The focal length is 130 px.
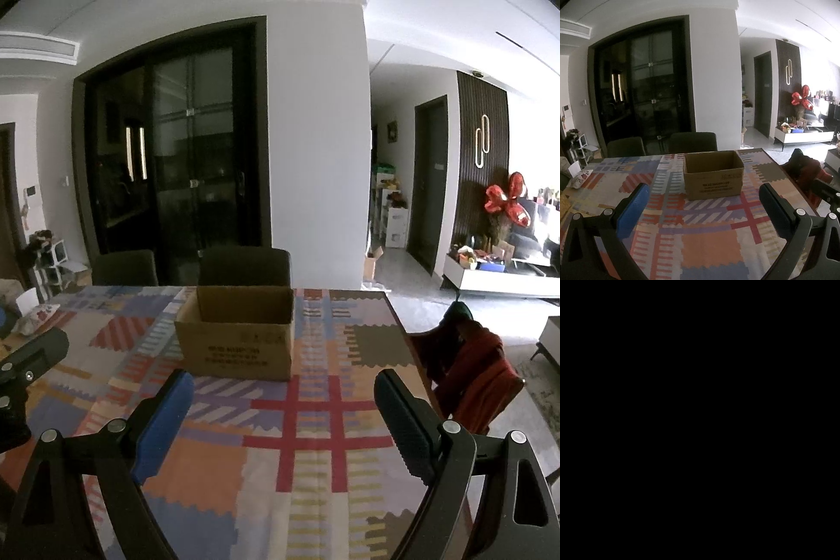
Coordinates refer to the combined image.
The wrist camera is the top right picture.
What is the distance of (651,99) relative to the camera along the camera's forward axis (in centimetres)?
160.2

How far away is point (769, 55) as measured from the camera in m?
2.23

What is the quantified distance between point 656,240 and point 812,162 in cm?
85.9

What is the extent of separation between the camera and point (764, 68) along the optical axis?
266.6 centimetres

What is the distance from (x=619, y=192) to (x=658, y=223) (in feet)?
1.01

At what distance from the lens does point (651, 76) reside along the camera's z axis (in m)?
1.49

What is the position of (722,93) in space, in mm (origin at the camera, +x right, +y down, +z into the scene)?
(261, -560, 1511)

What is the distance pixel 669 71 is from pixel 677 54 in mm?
238

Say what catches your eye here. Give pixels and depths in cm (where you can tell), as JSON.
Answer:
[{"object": "patchwork cloth", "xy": [706, 237], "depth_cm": 35.2}, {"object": "flowered snack packet", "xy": [580, 175]}, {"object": "open brown cardboard box", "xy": [713, 174], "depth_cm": 46.4}]

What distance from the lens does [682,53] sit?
1.38m

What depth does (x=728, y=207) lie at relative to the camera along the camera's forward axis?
18.28 inches

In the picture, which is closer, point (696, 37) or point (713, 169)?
point (713, 169)

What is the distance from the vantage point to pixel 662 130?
1769mm

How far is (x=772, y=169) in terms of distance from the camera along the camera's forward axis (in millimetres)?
658

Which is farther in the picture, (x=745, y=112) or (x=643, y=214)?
(x=745, y=112)

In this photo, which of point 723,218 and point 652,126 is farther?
point 652,126

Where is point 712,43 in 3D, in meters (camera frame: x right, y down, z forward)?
(0.140, -1.150, 1.262)

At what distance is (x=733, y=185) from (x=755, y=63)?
360.6 cm
